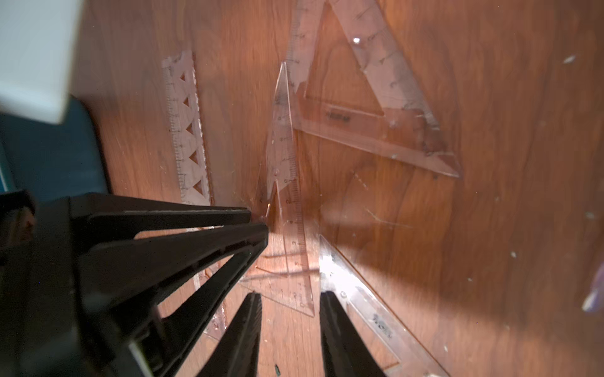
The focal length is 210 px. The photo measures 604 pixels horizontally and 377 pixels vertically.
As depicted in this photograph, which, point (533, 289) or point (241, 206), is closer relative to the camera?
point (533, 289)

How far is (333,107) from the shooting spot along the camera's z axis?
99 millimetres

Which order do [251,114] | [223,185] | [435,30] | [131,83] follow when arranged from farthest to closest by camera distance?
[131,83]
[223,185]
[251,114]
[435,30]

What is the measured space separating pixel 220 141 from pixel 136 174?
10.8 centimetres

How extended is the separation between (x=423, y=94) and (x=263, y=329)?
0.16m

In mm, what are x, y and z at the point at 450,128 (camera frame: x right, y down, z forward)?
(60, -20, 81)

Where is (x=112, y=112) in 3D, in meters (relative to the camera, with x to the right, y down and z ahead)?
(-0.160, -0.061, 0.186)

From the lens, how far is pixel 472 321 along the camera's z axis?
9.0cm

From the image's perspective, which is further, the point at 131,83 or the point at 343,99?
the point at 131,83

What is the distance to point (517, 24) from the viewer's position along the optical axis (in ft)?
0.22

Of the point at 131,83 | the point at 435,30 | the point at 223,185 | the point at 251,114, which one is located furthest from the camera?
the point at 131,83

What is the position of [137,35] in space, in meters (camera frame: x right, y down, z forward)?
(-0.113, -0.101, 0.153)

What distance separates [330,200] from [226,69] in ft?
0.30

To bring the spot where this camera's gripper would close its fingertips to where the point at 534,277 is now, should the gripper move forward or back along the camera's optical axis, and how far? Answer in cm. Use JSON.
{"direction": "back", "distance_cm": 1.7}

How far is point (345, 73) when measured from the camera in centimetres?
9.4

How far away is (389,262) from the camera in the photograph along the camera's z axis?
0.332 feet

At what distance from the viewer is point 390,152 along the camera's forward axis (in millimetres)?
92

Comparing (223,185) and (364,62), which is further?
(223,185)

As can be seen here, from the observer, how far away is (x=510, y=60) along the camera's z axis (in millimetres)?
70

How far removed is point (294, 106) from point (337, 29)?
0.117ft

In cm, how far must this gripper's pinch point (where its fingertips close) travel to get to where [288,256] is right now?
3.5

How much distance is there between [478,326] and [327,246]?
0.229 feet

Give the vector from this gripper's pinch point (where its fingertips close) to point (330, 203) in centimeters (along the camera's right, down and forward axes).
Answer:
(1.8, -4.2, 1.4)

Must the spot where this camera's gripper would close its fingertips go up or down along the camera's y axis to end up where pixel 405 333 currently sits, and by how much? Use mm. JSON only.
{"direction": "down", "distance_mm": 17}

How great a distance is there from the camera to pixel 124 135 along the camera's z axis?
184 millimetres

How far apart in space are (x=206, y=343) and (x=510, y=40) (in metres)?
0.26

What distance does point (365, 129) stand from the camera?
9.5cm
